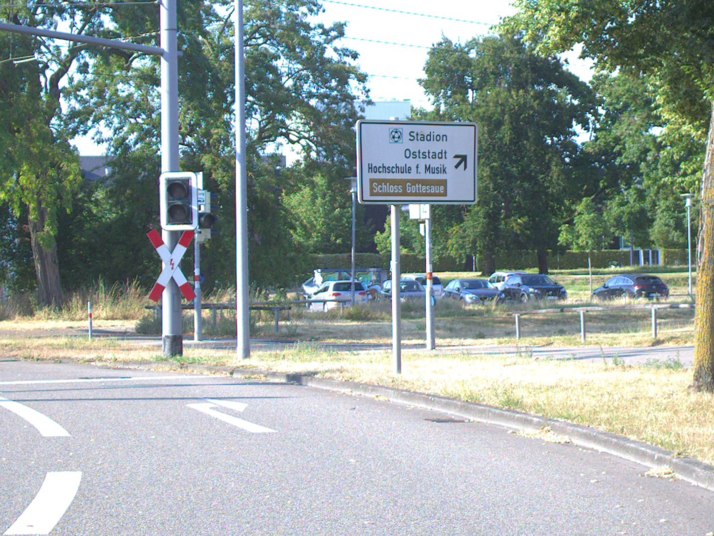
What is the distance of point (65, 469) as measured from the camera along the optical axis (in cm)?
1323

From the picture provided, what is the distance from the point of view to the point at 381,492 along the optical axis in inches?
463

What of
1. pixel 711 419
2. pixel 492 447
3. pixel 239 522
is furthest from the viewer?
pixel 711 419

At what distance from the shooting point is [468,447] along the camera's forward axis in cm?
1500

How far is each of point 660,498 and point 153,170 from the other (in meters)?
47.3

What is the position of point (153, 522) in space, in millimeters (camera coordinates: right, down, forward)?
(-1215, 1514, 10479)

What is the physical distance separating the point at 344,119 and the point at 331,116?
3.38 metres

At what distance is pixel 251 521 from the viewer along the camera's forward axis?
34.0ft

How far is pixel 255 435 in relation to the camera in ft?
52.6

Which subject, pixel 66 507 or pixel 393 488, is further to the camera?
pixel 393 488

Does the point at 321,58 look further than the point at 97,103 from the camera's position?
Yes

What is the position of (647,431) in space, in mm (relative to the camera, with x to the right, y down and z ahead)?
(2500, 1397, 15027)

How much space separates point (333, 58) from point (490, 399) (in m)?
41.9

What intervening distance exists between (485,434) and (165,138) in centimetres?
4093

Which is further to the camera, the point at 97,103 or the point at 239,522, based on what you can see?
the point at 97,103

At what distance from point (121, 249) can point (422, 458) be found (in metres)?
47.9

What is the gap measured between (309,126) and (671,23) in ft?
129

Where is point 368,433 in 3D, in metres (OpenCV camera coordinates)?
(0.11, 1.54, 16.47)

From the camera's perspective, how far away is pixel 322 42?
2275 inches

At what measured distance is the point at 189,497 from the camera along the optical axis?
1154 cm

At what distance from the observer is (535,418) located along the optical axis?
16.7m

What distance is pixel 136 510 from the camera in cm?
1096

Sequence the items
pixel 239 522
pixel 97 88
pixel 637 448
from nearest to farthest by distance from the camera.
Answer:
pixel 239 522, pixel 637 448, pixel 97 88
